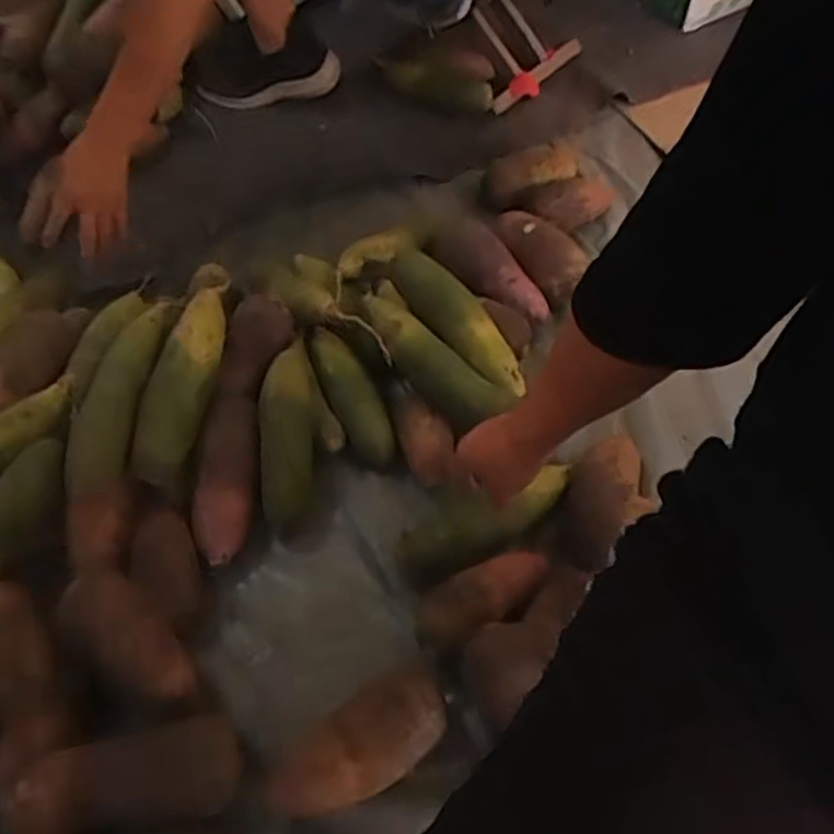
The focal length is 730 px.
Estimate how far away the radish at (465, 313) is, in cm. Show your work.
Edges: (392, 259), (525, 392)
Actual span ≈ 20.6 cm
Apparent span = √((525 - 392)² + (392 - 259)²) = 188 px
Distance from the camera = focal length · actual span / apparent span = 730 · 20.6 / 188 = 80.0 cm
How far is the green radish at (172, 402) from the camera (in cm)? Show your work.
Edges: (213, 287), (149, 485)
Actual span ≈ 21.0 cm
Apparent span = √((213 - 149)² + (485 - 287)²) = 208 px
Distance from the camera = focal length · actual span / apparent span = 730 · 21.0 / 208 = 73.7 cm
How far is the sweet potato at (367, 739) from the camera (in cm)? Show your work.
Edges: (274, 808), (436, 680)
Actual span ≈ 16.8 cm
Apparent span = √((436 - 274)² + (808 - 680)²) = 206 px
Distance from the camera = focal length · actual span / apparent span = 730 · 16.8 / 206 = 59.5 cm
